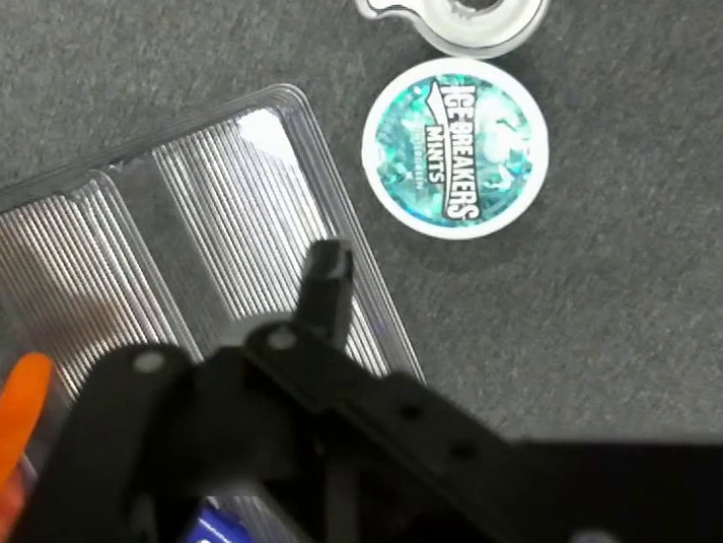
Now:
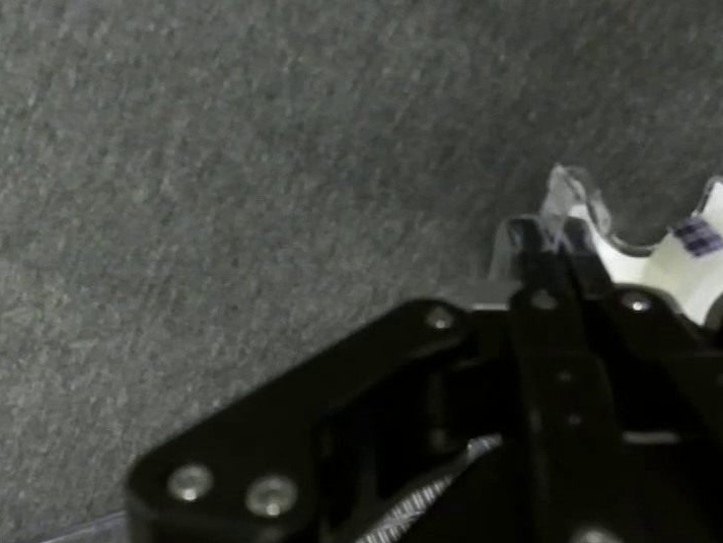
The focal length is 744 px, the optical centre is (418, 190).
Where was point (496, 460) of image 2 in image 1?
on the gripper
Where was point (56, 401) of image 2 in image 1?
[63, 80]
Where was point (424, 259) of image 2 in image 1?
out of view
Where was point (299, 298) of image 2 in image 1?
[187, 15]
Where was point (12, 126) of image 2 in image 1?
out of view
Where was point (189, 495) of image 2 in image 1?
on the gripper
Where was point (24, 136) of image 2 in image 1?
out of view
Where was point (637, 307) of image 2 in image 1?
on the gripper
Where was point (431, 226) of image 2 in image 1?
out of view
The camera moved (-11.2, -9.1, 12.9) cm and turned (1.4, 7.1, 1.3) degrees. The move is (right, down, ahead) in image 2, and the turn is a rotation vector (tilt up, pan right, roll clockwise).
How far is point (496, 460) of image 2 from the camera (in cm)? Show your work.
Same point in image 1: it moves with the camera, so can't triangulate
Depth ~ 9.2 cm
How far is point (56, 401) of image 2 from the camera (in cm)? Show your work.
Same point in image 1: (63, 80)
Lens distortion: small
With the camera's turn undone = (63, 80) rotated by (-1.4, -7.1, -1.3) degrees = (-59, 101)
Shift in y = 101 - 401 = -300 px
Pixels from centre = 101 - 190 = -89 px
Depth = (focal length * move down - pixels from centre * move ahead) / shift = (744 * (-9.1) - (-89) * 12.9) / (-300) = (-6770.4 - (-1148.1)) / (-300) = -5622.3 / (-300) = 18.7 cm
